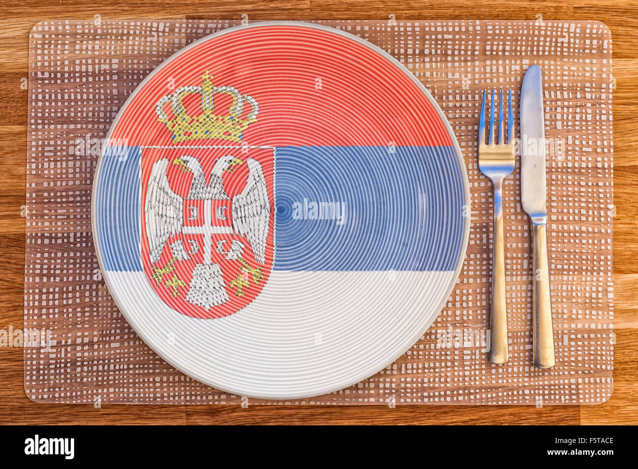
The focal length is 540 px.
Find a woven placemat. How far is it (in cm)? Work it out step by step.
Position in the image: (457, 336)
Edge pixels: (28, 216), (608, 216)
Span in the image = 608 - 28 = 580 px
Actual span ≈ 43.9 cm
Distance from the camera = focal length × actual span / span in the image = 540 × 43.9 / 580 = 40.9 cm
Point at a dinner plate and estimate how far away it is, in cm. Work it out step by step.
Position in the image: (280, 210)
Edge pixels: (217, 386), (344, 32)
Span in the image = √((344 - 217)² + (386 - 32)²) = 376 px
Actual span ≈ 27.8 cm
Distance from the camera = focal length × actual span / span in the image = 540 × 27.8 / 376 = 39.9 cm
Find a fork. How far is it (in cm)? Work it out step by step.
Position in the image: (497, 171)
Edge pixels: (493, 91), (497, 363)
Span in the image = √((497 - 493)² + (363 - 91)²) = 272 px
Actual span ≈ 20.1 cm
Distance from the camera = focal length × actual span / span in the image = 540 × 20.1 / 272 = 39.9 cm
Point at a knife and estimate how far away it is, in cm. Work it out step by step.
Position in the image: (536, 210)
Edge pixels: (531, 67), (544, 369)
Span in the image = √((544 - 531)² + (369 - 67)²) = 302 px
Actual span ≈ 22.4 cm
Distance from the camera = focal length × actual span / span in the image = 540 × 22.4 / 302 = 40.1 cm
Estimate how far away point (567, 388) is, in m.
0.403
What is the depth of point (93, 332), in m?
0.406
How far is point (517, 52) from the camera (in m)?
0.411
